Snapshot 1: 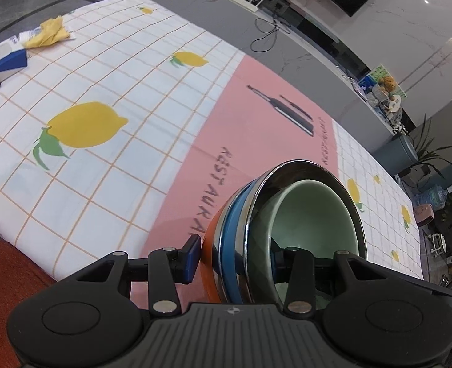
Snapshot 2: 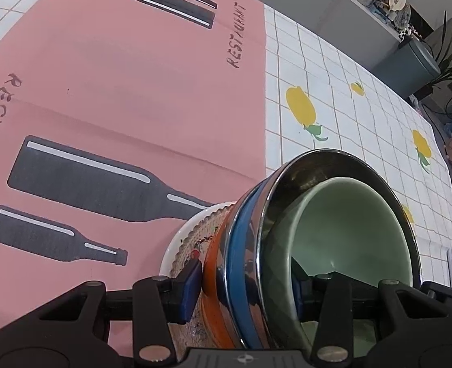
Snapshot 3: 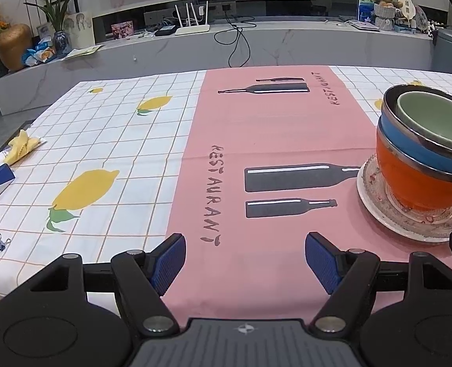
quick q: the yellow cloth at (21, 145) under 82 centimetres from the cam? yes
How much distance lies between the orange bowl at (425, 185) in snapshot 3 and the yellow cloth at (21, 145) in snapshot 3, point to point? 57.8 centimetres
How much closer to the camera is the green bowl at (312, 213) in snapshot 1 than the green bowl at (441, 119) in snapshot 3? 6.9 centimetres
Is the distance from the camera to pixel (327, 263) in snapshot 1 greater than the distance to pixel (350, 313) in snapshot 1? yes
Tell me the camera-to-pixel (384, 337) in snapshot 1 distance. 3.8 centimetres
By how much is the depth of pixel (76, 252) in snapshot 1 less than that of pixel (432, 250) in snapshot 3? 5.8 centimetres
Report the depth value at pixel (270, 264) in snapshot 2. 11.1 centimetres
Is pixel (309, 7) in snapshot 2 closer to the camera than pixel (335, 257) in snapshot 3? no
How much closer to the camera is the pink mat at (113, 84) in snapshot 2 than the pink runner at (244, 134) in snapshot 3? 17.9 centimetres
